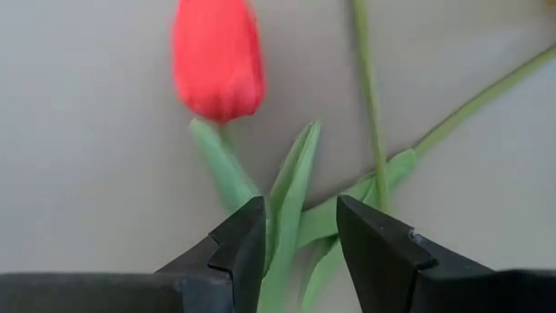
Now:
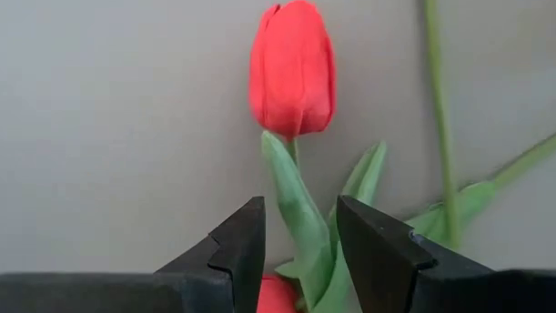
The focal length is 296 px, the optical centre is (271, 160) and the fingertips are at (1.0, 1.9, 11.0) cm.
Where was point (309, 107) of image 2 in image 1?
[238, 92]
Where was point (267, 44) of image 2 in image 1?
[189, 27]
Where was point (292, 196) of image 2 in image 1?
[231, 185]
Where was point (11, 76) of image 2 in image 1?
out of view
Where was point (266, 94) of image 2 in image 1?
[192, 80]
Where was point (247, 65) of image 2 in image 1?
[170, 49]
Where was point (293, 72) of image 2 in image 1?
[218, 56]
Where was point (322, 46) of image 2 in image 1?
[246, 29]
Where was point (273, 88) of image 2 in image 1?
[199, 74]
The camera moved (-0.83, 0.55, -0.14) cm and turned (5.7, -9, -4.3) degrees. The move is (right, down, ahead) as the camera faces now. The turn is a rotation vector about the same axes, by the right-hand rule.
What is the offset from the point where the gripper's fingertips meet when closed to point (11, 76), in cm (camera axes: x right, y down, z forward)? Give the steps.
Match in image 1: out of view, so can't triangulate
Estimated depth ~ 11.8 cm
Right of the camera = (x - centre x) * depth / focal length = (11 - 271) * 11.8 / 296 = -10.4 cm
Down from the camera = (y - centre y) * depth / focal length = (76 - 160) * 11.8 / 296 = -3.3 cm
Offset = (right, down, depth) - fingertips = (-10.4, -3.3, 11.8) - (1.0, 1.9, 11.0) = (-11.4, -5.2, 0.8) cm
Between the fingers? no
